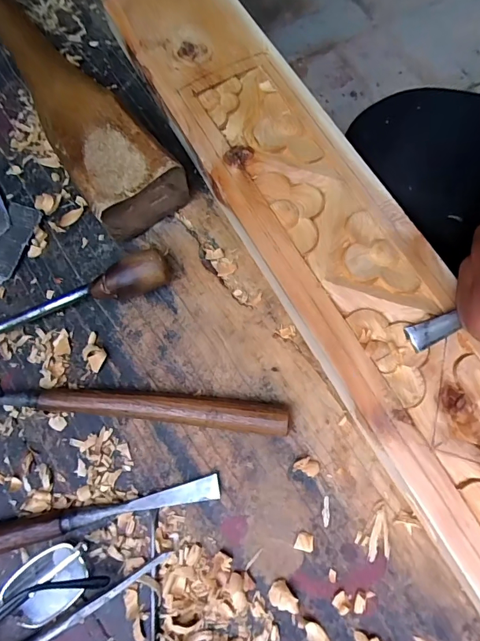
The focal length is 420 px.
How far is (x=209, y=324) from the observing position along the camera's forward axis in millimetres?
290

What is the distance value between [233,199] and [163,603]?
0.249 m

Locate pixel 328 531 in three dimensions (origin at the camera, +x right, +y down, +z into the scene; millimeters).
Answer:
(52, 123, 256)

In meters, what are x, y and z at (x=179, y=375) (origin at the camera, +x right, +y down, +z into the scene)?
(-0.040, 0.036, 0.282)

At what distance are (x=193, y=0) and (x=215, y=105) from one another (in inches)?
4.20

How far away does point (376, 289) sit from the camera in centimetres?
26.4

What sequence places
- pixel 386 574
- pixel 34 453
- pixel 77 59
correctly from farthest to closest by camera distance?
pixel 77 59 → pixel 34 453 → pixel 386 574

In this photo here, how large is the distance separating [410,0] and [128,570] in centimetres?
122.8

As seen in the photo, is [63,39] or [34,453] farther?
[63,39]

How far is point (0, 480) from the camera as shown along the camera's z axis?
0.884 feet

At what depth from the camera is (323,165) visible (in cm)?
28.9

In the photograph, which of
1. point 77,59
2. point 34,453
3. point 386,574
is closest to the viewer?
point 386,574

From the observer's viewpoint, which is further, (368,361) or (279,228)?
(279,228)

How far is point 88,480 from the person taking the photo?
26.7cm

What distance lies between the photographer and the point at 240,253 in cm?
30.2

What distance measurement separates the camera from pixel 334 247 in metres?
0.272

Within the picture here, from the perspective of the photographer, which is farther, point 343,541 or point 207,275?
point 207,275

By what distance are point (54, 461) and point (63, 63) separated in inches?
11.59

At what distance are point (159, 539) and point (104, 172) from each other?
232mm

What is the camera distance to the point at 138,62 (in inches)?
12.70

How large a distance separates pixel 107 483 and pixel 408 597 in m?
0.185

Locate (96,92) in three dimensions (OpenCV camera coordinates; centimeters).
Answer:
(-10.2, -16.3, 29.5)

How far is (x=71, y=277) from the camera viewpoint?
305 mm
